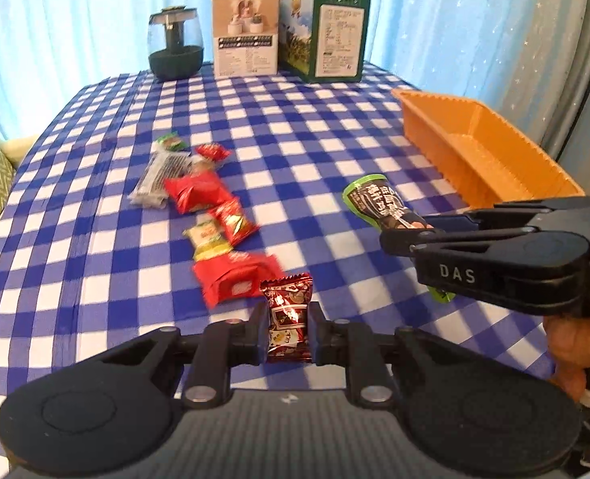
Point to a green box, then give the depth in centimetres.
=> (x=325, y=34), 47.0 cm
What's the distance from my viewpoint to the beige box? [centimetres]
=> Around 49.7 cm
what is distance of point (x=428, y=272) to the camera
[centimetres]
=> Around 13.3 cm
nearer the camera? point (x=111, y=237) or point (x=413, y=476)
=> Point (x=413, y=476)
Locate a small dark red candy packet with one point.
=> (x=290, y=317)
